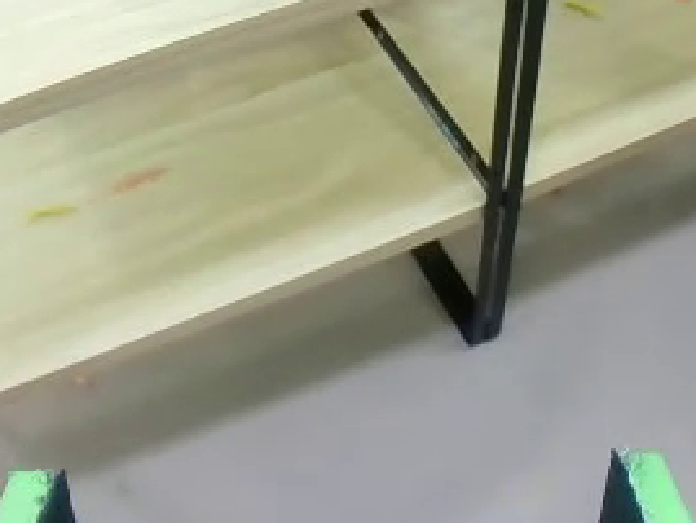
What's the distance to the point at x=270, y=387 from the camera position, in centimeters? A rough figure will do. 64 centimeters
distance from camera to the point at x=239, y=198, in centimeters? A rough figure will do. 53 centimeters
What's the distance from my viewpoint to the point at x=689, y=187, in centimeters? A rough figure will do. 73 centimeters
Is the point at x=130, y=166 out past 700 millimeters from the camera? no
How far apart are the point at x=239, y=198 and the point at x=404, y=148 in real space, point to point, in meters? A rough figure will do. 0.10 meters
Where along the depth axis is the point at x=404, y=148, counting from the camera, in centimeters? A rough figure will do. 55 centimeters
